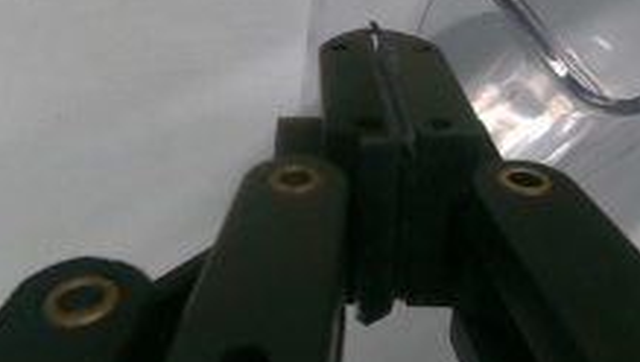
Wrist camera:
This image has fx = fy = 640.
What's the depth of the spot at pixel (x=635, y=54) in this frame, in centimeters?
Around 19.8cm
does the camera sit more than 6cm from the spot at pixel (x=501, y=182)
Yes
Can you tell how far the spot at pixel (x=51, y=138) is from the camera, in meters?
Around 0.169m
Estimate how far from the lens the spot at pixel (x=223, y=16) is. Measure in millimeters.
Around 188mm
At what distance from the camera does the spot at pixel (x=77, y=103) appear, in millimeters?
Around 174mm
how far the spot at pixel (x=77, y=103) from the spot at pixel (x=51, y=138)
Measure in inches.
Around 0.5in
